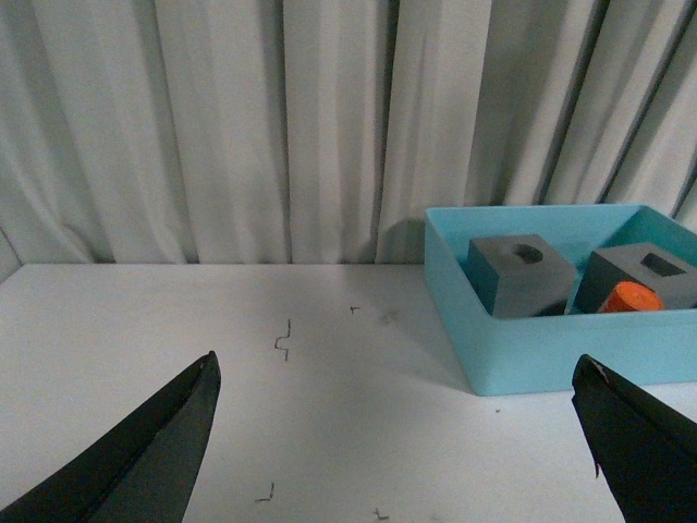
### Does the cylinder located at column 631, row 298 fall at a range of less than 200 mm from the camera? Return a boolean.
false

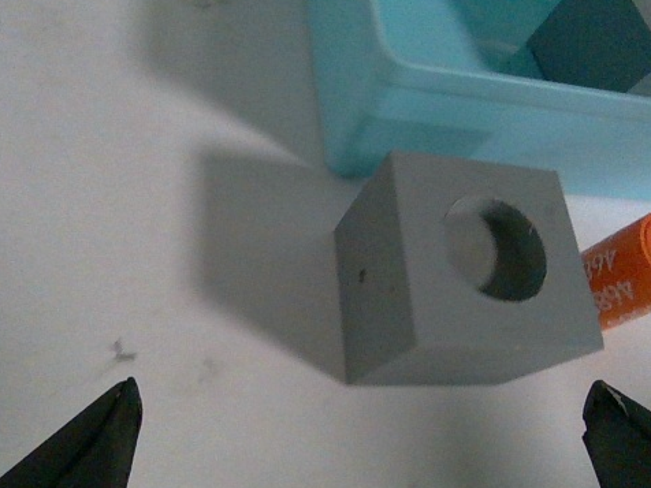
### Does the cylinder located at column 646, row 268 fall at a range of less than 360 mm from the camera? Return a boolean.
true

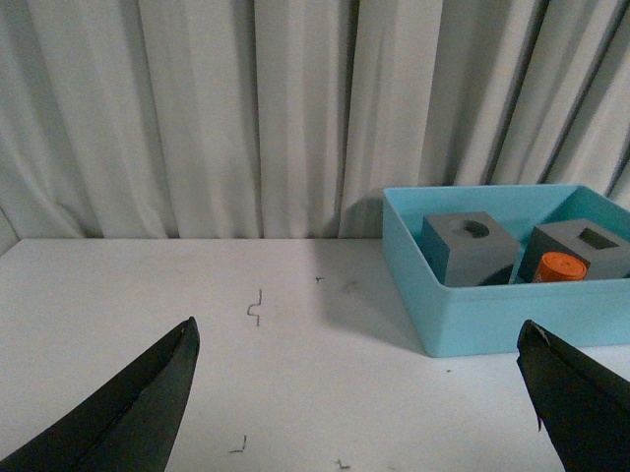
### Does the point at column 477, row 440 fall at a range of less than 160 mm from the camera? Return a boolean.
false

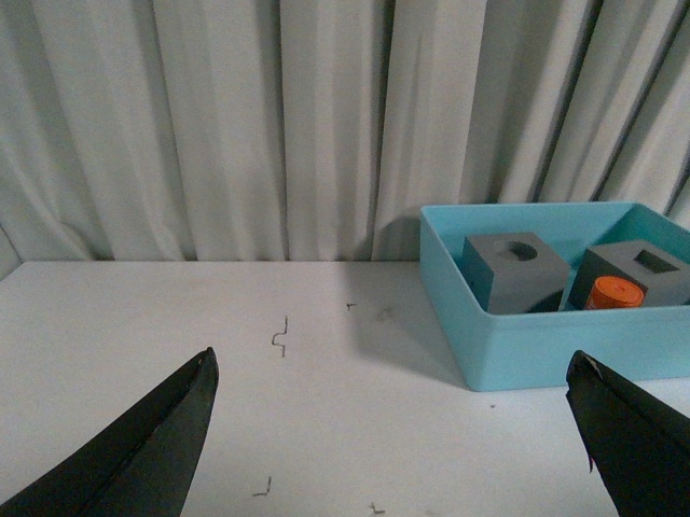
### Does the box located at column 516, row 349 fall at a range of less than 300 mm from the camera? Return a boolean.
false

